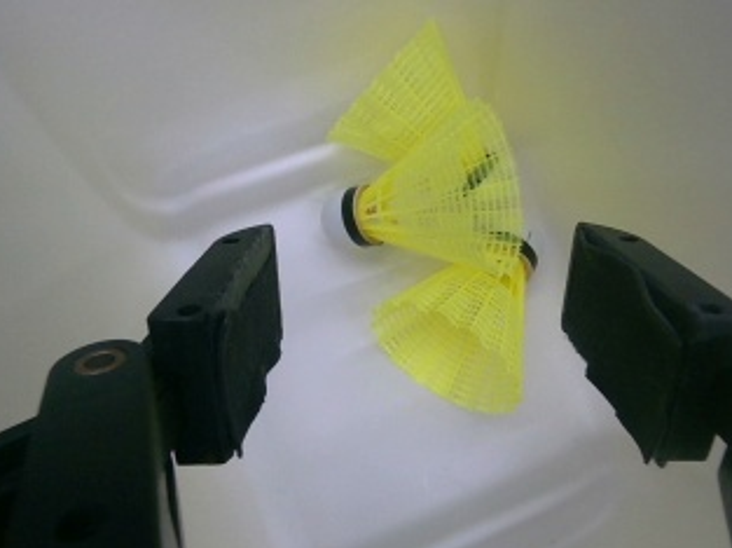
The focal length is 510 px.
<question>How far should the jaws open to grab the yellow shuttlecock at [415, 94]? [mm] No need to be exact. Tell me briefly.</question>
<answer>That'd be about 31 millimeters.</answer>
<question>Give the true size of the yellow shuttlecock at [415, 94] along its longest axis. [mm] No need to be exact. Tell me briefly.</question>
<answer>Best guess, 50 millimeters.</answer>
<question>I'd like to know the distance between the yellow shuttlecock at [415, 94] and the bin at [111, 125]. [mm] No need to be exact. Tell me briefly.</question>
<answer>Around 117 millimeters.</answer>
